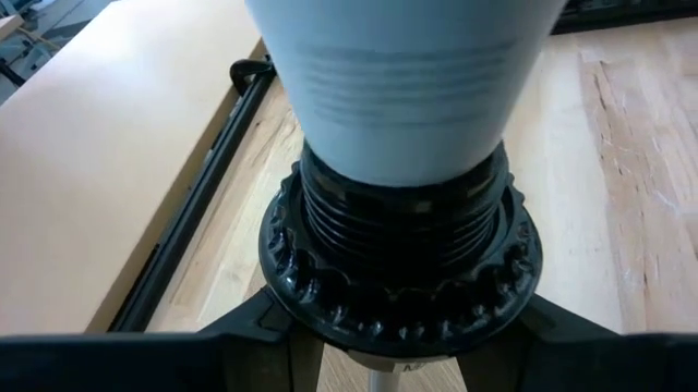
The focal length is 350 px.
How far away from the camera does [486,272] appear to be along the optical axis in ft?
0.21

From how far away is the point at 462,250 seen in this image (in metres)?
0.06

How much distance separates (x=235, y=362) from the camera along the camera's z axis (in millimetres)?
38

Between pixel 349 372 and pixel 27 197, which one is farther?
pixel 27 197

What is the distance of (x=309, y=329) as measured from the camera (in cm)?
6.6

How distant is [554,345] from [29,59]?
4.25m

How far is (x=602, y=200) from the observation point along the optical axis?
304 millimetres

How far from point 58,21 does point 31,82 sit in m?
3.23

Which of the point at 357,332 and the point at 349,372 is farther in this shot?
the point at 349,372

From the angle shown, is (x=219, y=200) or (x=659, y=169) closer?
(x=659, y=169)

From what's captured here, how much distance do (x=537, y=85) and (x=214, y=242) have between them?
0.41 m

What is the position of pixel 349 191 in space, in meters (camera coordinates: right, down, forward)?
(0.000, -0.001, 0.061)

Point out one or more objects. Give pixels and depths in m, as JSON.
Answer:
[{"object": "black threaded socket", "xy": [398, 256], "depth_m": 0.063}]

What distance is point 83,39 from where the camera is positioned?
101.6 centimetres

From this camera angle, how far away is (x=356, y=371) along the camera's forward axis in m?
0.28

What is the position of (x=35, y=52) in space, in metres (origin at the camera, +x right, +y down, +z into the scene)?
(-2.736, -1.266, 3.025)

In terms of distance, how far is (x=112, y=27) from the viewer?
38.96 inches

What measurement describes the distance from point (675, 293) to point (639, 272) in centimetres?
2.3
